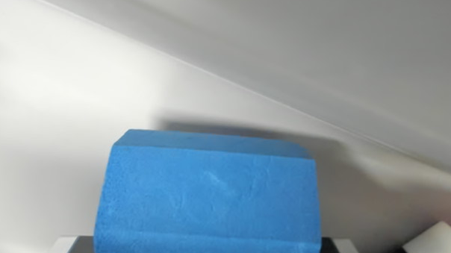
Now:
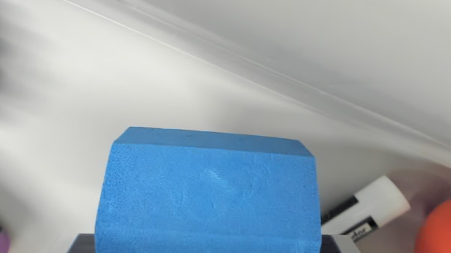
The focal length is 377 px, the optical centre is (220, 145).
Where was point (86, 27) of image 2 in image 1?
[46, 26]
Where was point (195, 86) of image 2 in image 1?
[193, 104]
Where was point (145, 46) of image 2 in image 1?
[125, 51]
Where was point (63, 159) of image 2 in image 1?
[19, 198]
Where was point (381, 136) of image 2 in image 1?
[440, 171]
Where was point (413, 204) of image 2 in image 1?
out of view
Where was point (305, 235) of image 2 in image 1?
moved
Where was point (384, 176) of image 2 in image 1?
[440, 222]
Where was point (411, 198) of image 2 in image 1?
out of view
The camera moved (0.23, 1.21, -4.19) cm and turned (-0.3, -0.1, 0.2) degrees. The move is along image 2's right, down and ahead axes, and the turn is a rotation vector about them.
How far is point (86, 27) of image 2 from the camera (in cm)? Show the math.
In image 1: (46, 26)
Lens distortion: small
Corrected for the turn = (46, 26) rotated by (0.3, 0.1, -0.2) degrees = (46, 25)
Parallax in x = 46 − 86 = -40 px
Pixels from centre = 46 − 220 = -174 px
Depth = (focal length × move right − pixels from centre × move ahead) / parallax = (377 × 0.23 − (-174) × (-4.19)) / (-40) = (86.71 − 729.06) / (-40) = -642.35 / (-40) = 16.1 cm
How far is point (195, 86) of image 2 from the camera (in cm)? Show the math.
In image 1: (193, 104)
Lens distortion: small
Corrected for the turn = (193, 104) rotated by (0.3, 0.1, -0.2) degrees = (193, 102)
Parallax in y = 102 − 86 = 16 px
Pixels from centre = 102 − 145 = -43 px
Depth = (focal length × move down − pixels from centre × move ahead) / parallax = (377 × 1.21 − (-43) × (-4.19)) / 16 = (456.17 − 180.17) / 16 = 276 / 16 = 17.2 cm
